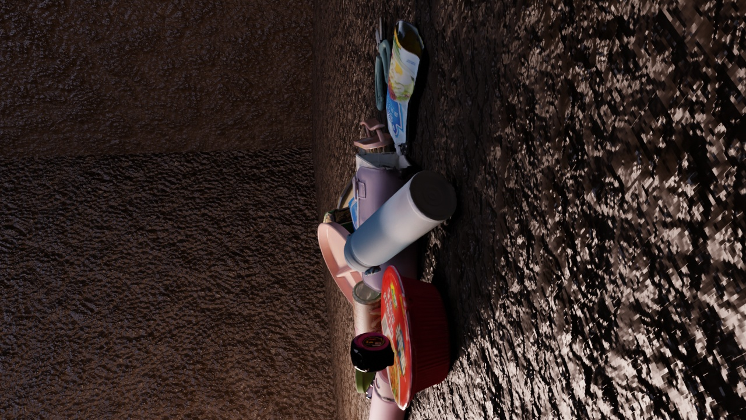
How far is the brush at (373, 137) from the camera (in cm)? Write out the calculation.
Opposite edges: (353, 142), (393, 142)
Physical size across the view ≈ 7.3 cm
Size in pixels = 393 - 353 = 40 px
Focal length ≈ 530 px
Depth = focal length × physical size / size in pixels = 530 × 7.3 / 40 = 96.7 cm
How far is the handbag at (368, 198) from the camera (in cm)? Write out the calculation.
Opposite edges: (371, 152), (379, 291)
Physical size across the view ≈ 22.2 cm
Size in pixels = √((379 - 371)² + (291 - 152)²) = 139 px
Depth = focal length × physical size / size in pixels = 530 × 22.2 / 139 = 84.6 cm
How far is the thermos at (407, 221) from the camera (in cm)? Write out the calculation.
Opposite edges: (351, 269), (448, 181)
Physical size across the view ≈ 17.1 cm
Size in pixels = √((448 - 351)² + (269 - 181)²) = 131 px
Depth = focal length × physical size / size in pixels = 530 × 17.1 / 131 = 69.2 cm
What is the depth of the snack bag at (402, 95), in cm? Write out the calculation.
Opposite edges: (414, 26), (397, 153)
Physical size across the view ≈ 19.2 cm
Size in pixels = √((414 - 397)² + (153 - 26)²) = 128 px
Depth = focal length × physical size / size in pixels = 530 × 19.2 / 128 = 79.5 cm
